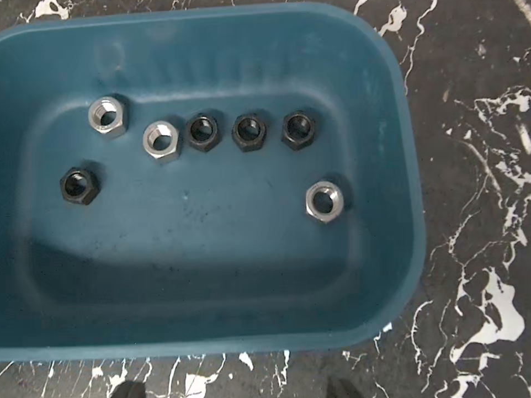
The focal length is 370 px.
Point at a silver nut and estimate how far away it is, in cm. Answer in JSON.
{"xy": [107, 119], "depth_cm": 26.1}
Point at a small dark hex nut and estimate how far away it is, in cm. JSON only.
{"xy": [81, 188], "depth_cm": 24.8}
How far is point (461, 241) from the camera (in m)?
0.233
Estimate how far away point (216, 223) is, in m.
0.241
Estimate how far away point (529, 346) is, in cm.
21.7
